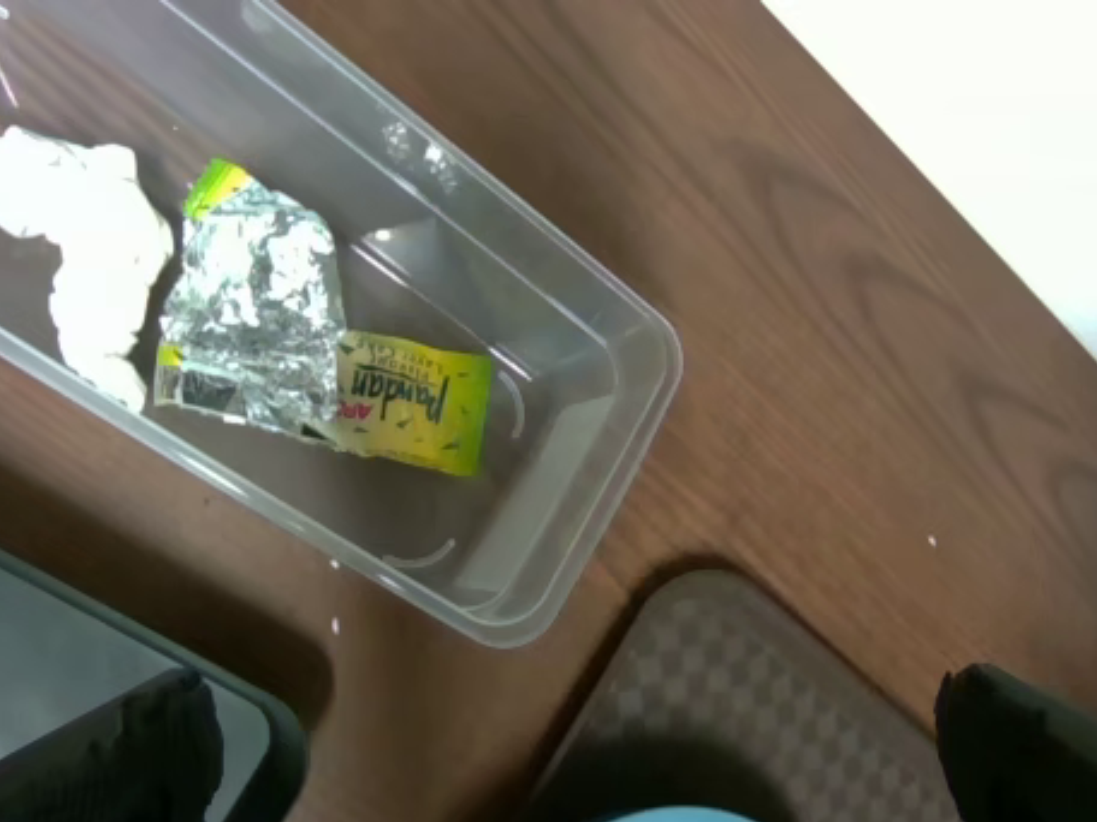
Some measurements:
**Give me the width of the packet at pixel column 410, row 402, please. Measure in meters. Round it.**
Approx. 0.06 m.

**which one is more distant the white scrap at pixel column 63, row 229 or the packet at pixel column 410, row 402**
The packet.

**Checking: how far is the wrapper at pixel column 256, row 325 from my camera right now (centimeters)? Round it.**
Approx. 30 cm.

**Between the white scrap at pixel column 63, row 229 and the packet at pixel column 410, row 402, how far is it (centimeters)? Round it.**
Approx. 14 cm.

